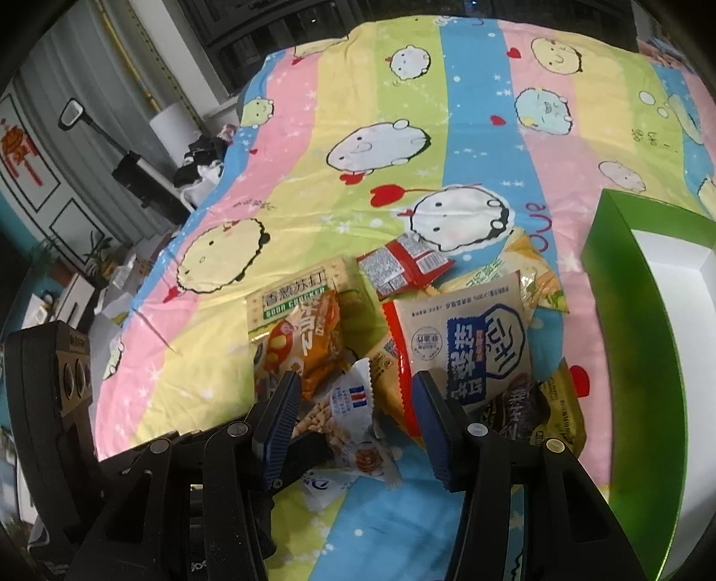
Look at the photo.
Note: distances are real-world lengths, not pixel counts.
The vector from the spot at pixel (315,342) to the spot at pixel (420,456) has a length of 3.8 in.
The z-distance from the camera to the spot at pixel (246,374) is 8.8 in.
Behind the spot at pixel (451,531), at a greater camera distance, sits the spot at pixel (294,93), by 12.3 in.
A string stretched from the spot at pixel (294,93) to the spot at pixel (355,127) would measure 6.5 in.
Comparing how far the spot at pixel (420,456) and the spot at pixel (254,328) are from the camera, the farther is the spot at pixel (254,328).
